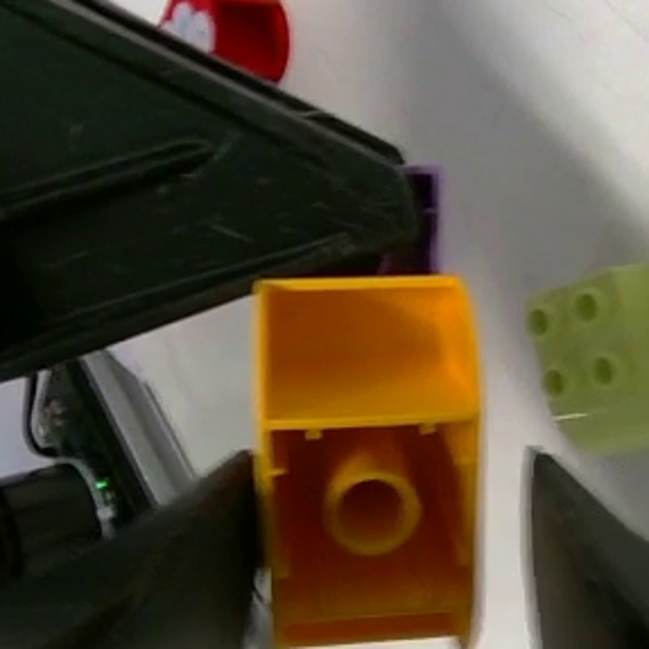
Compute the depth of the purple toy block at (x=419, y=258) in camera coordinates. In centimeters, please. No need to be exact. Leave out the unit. 15
